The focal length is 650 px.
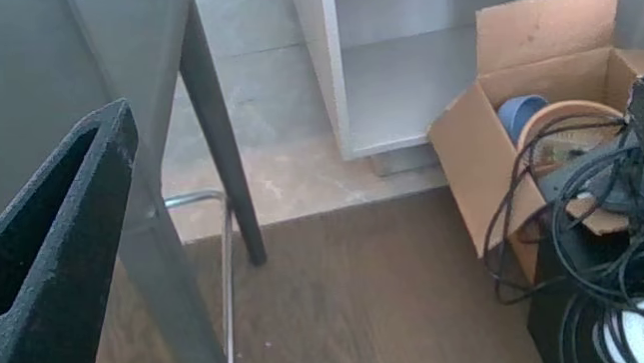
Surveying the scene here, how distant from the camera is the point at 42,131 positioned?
0.403m

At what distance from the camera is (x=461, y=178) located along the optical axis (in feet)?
3.167

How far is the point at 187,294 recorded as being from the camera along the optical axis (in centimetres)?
53.1

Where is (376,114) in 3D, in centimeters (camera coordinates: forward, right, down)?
(115.6, 9.9, -12.2)

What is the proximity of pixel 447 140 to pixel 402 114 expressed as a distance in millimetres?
141

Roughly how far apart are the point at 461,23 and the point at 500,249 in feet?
2.128

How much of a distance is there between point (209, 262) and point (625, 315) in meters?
0.705

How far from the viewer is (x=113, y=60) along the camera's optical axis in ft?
1.854

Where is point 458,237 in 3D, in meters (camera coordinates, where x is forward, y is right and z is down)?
(1.091, 0.231, 0.093)

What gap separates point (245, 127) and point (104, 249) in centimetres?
130.5

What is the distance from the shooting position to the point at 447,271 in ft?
3.429

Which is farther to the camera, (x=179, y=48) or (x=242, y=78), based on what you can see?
(x=242, y=78)

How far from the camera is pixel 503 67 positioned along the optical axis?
102.9 centimetres

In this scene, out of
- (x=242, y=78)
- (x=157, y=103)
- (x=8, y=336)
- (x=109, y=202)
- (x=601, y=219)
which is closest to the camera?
(x=8, y=336)

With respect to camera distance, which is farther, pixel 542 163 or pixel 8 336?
pixel 542 163

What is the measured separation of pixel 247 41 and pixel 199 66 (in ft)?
2.733

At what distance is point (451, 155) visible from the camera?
1.004 metres

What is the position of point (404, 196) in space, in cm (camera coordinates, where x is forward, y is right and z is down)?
(117.5, 15.1, 2.6)

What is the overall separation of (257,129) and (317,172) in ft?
0.666

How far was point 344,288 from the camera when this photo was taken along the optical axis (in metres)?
1.054

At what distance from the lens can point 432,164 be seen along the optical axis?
1212 mm

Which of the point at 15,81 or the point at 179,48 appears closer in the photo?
the point at 15,81

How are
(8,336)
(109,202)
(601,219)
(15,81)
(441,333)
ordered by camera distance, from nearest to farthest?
(8,336), (109,202), (15,81), (601,219), (441,333)
